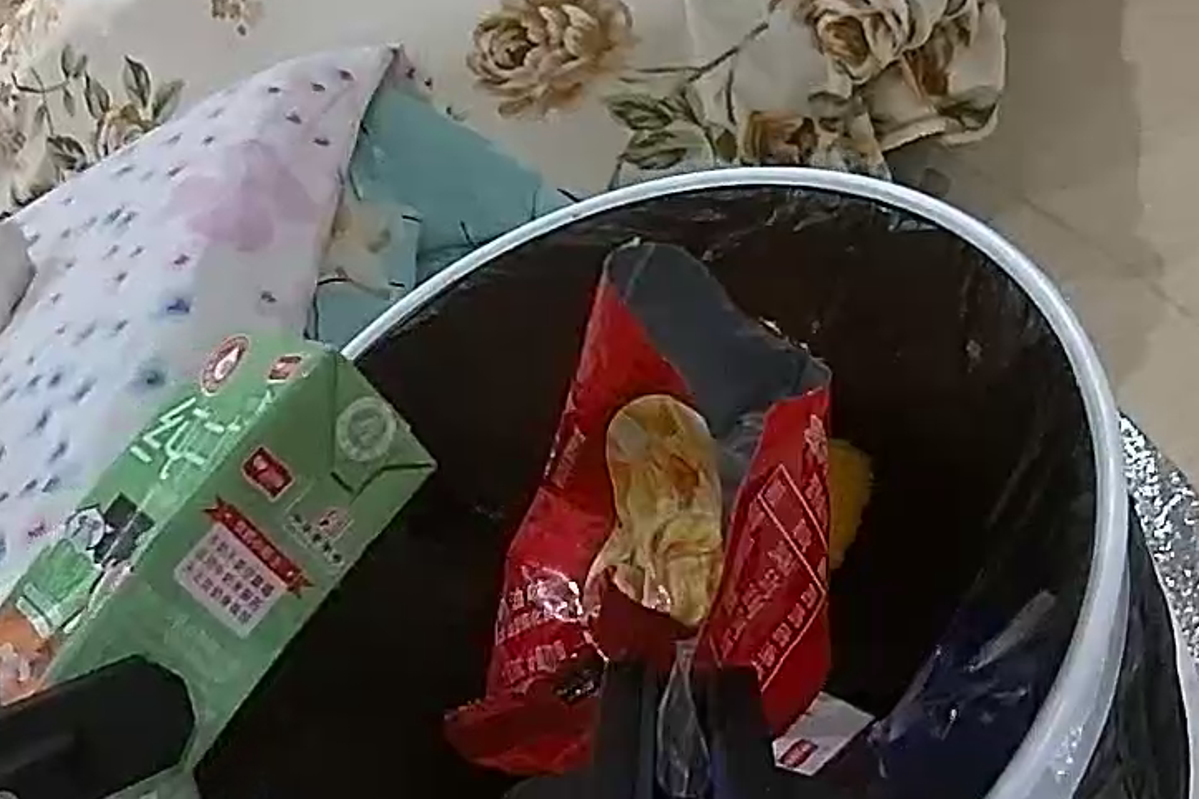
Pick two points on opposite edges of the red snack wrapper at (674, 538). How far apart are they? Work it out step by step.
Actual size ≈ 4.9 cm
Edge pixels: (537, 491), (827, 591)
Size in pixels = √((827 − 537)² + (591 − 491)²) = 307 px
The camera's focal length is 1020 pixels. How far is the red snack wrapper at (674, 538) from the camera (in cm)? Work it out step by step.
Depth = focal length × actual size ÷ size in pixels = 1020 × 4.9 ÷ 307 = 16.3 cm
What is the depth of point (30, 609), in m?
0.157
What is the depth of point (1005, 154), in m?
0.963
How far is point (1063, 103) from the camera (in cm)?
99.0
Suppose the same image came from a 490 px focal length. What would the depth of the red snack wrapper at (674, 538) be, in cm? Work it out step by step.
Depth = focal length × actual size ÷ size in pixels = 490 × 4.9 ÷ 307 = 7.8 cm
